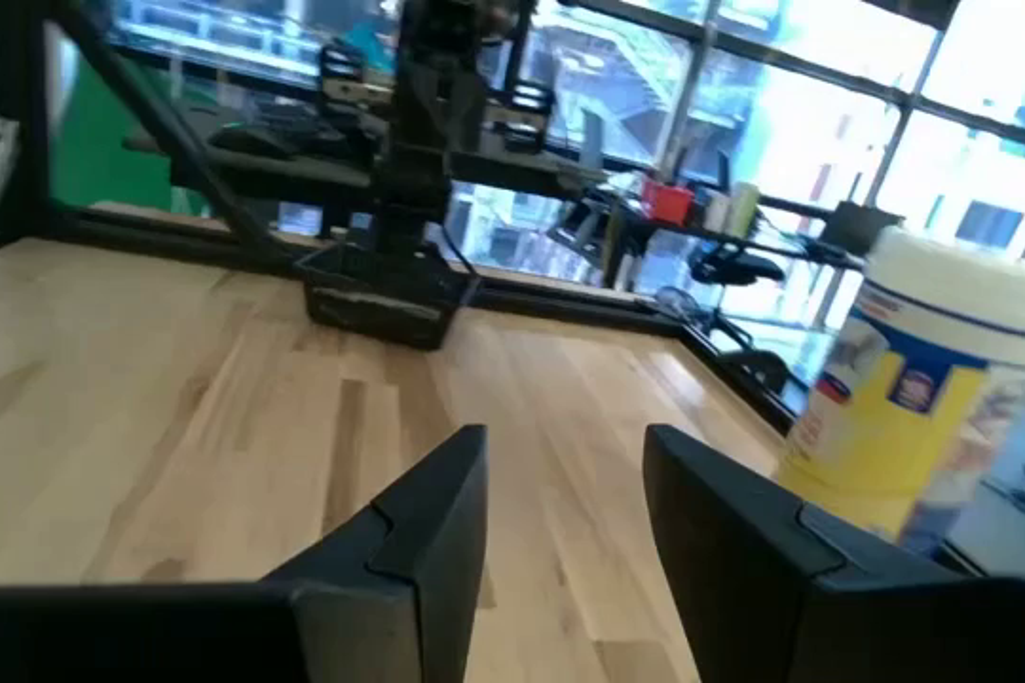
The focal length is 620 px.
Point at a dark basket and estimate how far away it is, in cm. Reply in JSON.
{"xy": [388, 296], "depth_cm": 55.5}
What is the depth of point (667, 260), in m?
3.51
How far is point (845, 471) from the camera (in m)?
0.38
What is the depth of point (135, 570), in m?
0.27
